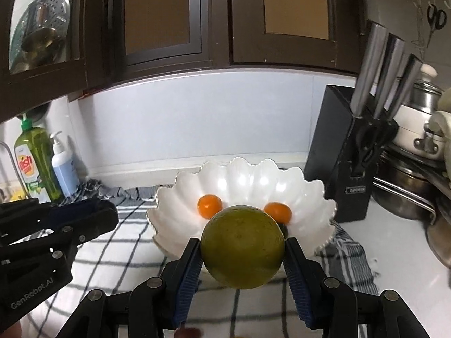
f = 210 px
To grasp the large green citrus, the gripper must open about 4.3 cm.
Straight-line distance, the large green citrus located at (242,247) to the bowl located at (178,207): 28.7 cm.
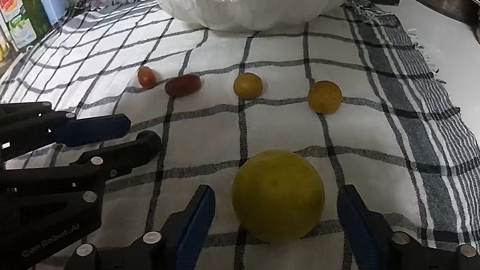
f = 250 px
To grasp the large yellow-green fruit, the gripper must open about 4.5 cm.
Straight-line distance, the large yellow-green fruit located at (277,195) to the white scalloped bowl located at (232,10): 17.7 cm.
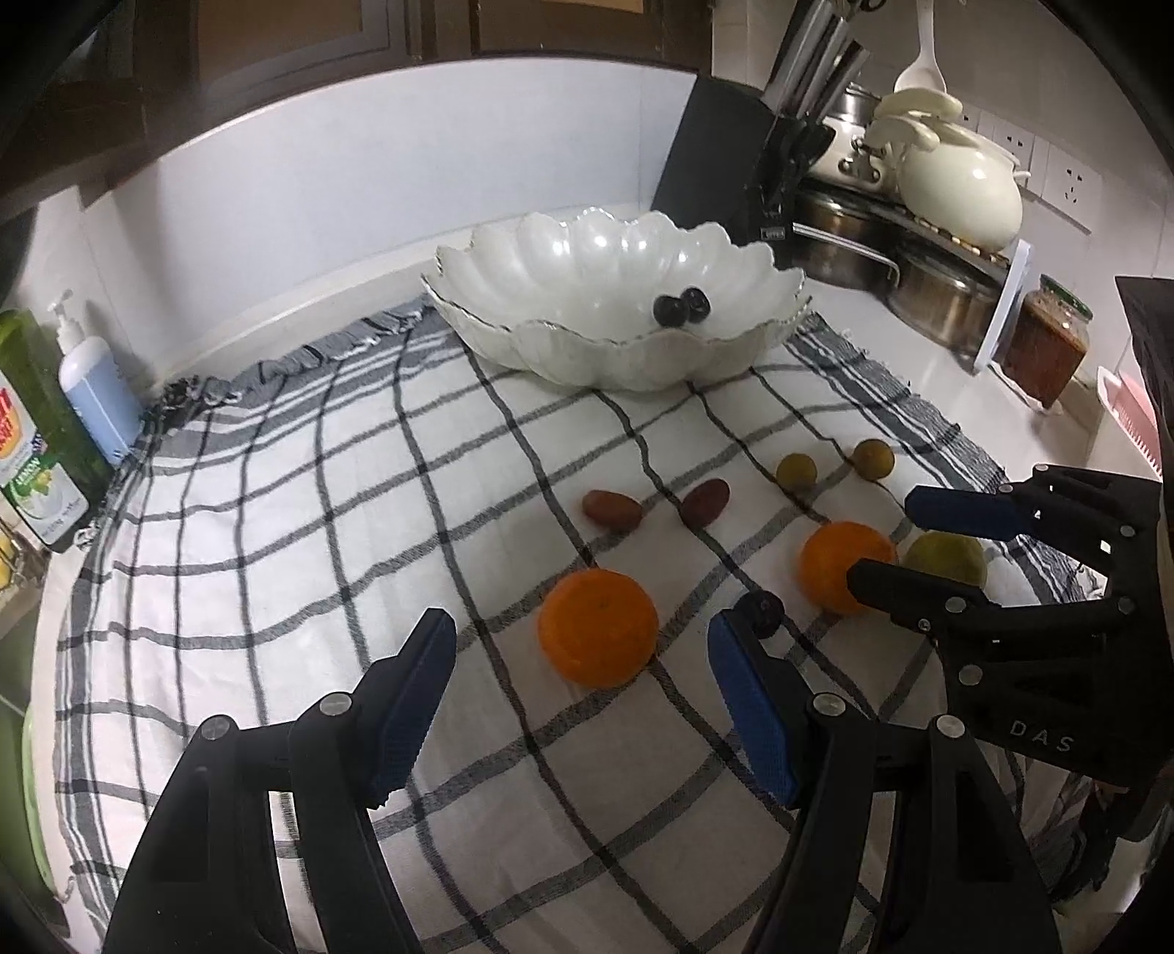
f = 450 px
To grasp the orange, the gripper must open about 4.4 cm.
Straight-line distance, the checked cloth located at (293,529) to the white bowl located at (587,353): 19.0 cm.
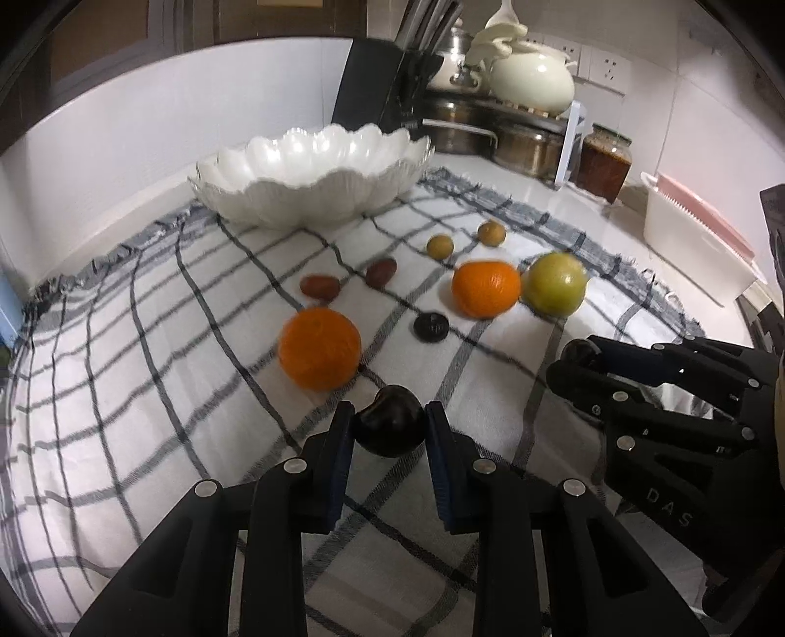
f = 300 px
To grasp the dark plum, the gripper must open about 2.8 cm.
